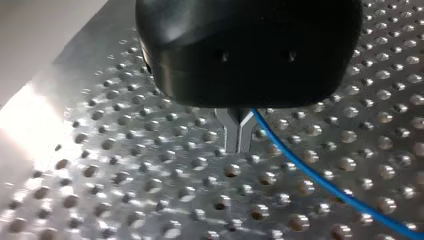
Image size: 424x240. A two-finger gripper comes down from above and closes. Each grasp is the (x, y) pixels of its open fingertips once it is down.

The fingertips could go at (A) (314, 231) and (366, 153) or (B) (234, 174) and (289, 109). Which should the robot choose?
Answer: B

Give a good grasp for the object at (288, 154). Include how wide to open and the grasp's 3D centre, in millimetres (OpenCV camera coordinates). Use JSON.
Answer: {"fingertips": [[254, 130], [355, 200]], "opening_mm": 64, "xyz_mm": [46, 18, 164]}

